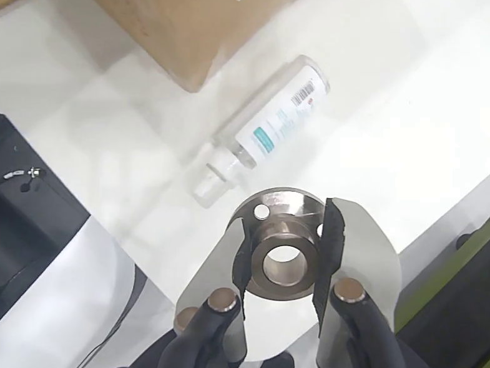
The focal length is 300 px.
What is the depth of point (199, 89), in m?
0.258
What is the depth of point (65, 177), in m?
0.253
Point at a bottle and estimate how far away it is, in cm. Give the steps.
Position in the image: (279, 107)
Edges: (192, 190), (319, 69)
Size in pixels = sqrt((319 - 192)**2 + (190 - 69)**2) = 175 px
Real size ~ 14.3 cm
Distance = focal length * real size / size in pixels = 300 * 14.3 / 175 = 24.5 cm
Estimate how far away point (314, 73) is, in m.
0.238
